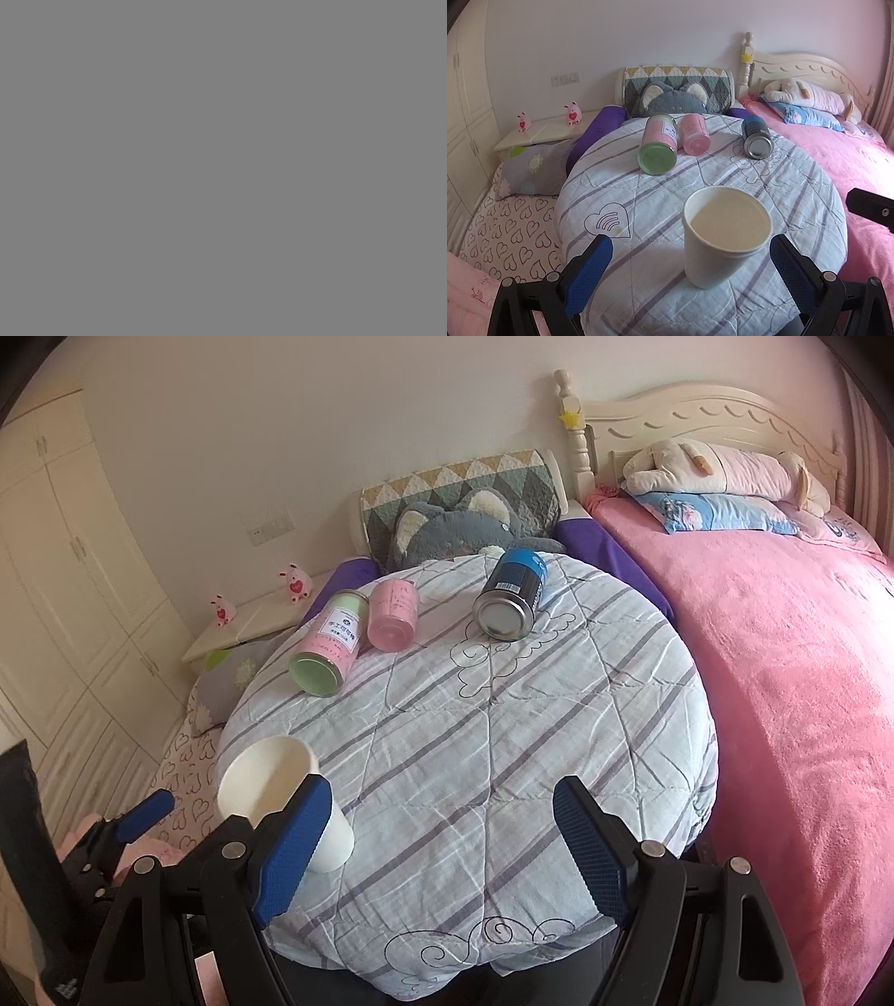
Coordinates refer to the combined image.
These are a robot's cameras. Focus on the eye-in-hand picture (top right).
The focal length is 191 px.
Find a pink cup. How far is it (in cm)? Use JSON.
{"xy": [696, 131], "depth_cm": 35.2}
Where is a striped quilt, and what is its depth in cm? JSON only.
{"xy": [802, 175], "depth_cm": 34.9}
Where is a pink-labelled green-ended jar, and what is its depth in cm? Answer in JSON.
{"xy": [659, 149], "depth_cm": 29.4}
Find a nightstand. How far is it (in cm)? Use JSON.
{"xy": [540, 132], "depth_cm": 100.4}
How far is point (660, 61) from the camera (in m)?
1.09
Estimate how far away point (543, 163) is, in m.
0.80
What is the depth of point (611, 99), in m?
1.20
